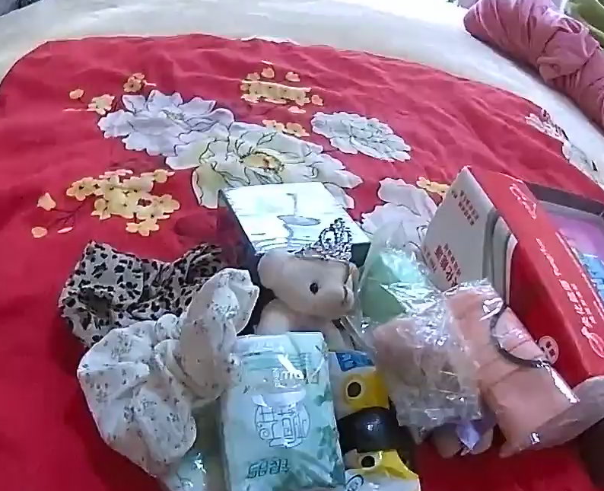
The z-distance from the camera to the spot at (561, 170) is 54.8 cm.
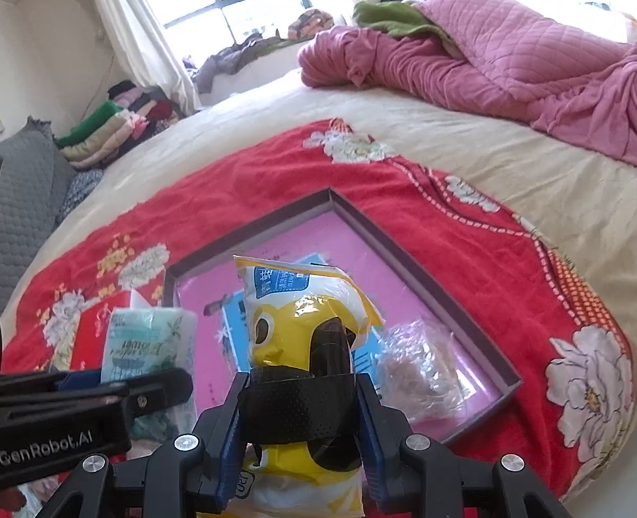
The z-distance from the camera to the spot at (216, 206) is 52.2 cm.
